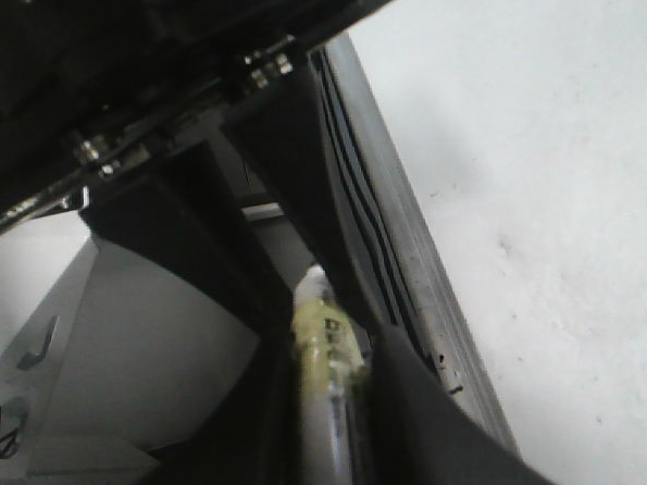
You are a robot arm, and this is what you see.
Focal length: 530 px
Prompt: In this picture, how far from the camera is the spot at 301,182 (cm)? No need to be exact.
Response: ~12 centimetres.

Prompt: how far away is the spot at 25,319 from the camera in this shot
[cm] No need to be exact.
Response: ~40 centimetres.

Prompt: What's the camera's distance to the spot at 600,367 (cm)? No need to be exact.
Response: ~19 centimetres.

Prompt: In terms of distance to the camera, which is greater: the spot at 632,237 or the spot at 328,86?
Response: The spot at 328,86.

